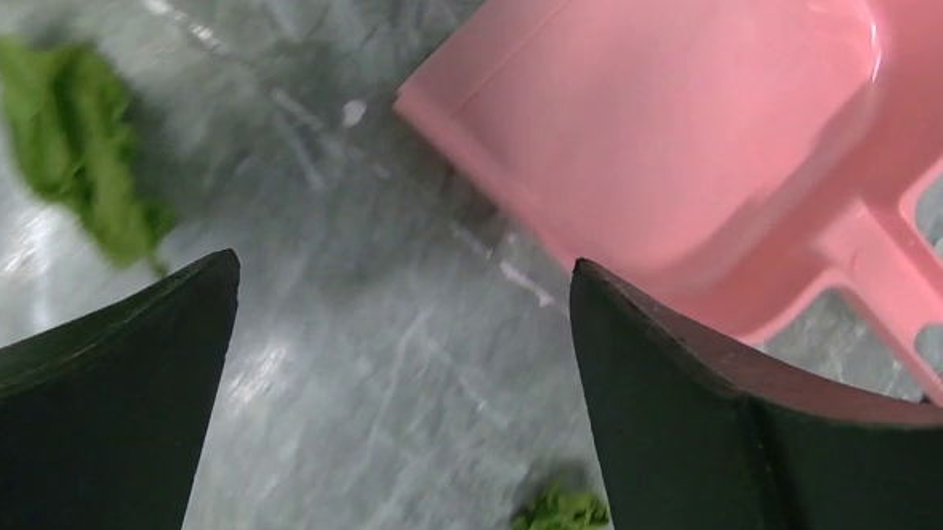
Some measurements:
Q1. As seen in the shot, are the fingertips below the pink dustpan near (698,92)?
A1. Yes.

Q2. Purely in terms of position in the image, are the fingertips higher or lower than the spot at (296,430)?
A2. The fingertips are higher in the image.

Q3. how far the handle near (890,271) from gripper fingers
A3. 15.6 cm away.

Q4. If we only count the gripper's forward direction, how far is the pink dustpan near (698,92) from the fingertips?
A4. Approx. 6.8 cm.

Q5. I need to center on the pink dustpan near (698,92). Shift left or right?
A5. Right.

